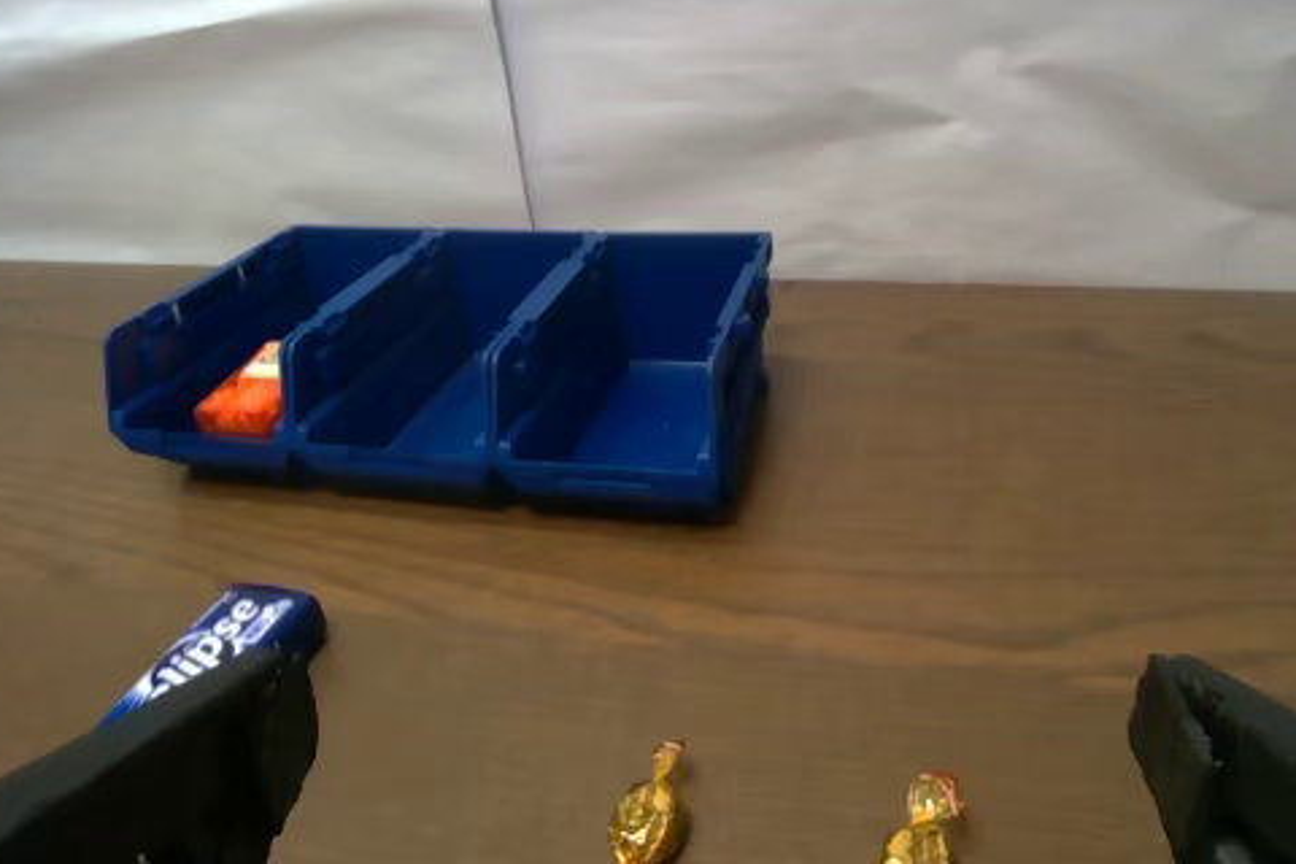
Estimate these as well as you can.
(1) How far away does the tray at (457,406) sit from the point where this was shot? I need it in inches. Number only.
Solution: 19.0
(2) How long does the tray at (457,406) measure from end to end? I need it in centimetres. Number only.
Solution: 31.1
